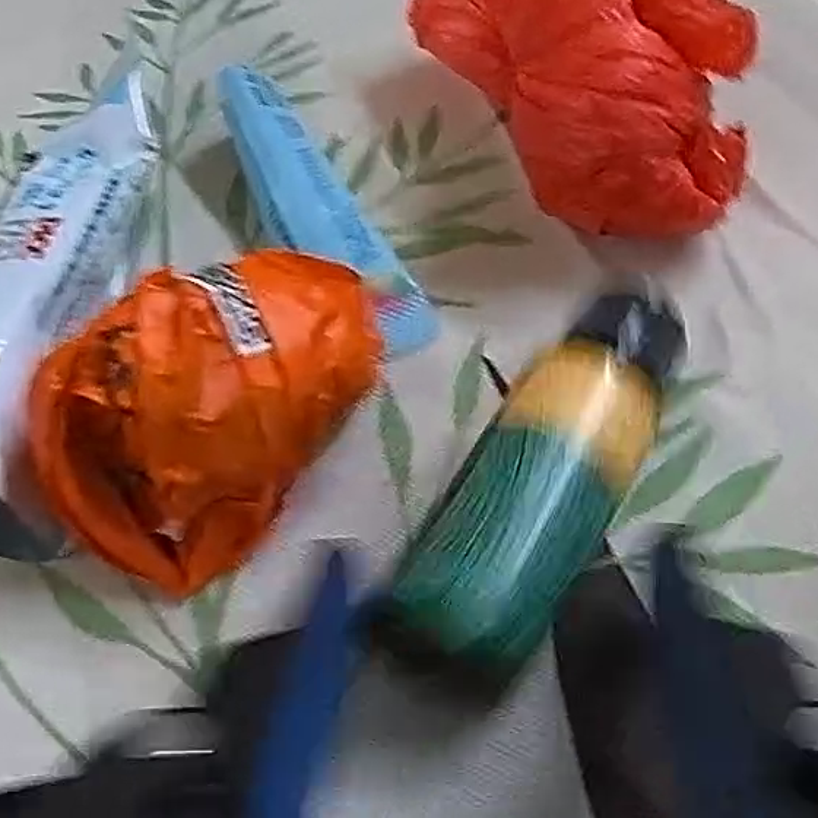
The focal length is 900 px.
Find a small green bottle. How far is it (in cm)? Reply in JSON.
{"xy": [530, 504], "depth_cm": 11.8}
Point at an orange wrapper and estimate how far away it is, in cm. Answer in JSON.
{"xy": [174, 424], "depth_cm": 11.3}
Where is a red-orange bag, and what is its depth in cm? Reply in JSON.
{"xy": [587, 48], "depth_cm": 16.0}
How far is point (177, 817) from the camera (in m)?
0.072
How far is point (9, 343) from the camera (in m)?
0.130
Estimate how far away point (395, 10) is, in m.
0.247
